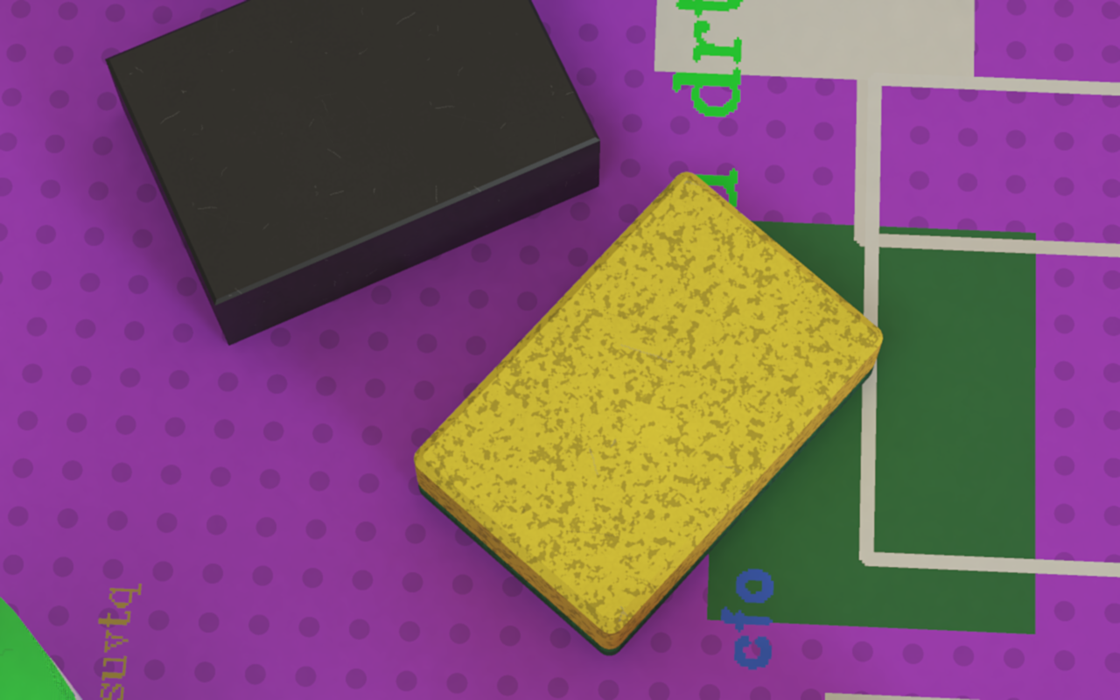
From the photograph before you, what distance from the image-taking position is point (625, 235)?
672 millimetres

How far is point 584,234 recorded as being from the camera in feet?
2.29

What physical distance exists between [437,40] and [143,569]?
0.423 ft

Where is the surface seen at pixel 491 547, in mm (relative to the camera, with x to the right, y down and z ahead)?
(-14, 41, 667)

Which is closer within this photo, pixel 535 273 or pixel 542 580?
pixel 542 580

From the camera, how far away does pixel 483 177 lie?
0.67 meters

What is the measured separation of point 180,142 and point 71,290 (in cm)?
4.6

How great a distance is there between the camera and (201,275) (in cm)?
66.5

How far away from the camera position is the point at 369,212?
668mm

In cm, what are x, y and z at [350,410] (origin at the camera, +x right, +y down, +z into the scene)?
(-4.5, 1.3, 68.7)

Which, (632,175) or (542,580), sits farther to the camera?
(632,175)

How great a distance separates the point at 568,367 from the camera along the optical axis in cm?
66.3

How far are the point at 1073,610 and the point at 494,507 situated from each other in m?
0.13

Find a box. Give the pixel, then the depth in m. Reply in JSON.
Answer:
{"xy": [349, 141], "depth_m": 0.673}

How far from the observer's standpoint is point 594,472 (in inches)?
25.83

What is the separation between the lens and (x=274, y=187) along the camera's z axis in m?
0.67

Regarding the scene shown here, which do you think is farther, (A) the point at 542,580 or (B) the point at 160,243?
(B) the point at 160,243

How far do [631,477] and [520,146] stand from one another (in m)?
0.07
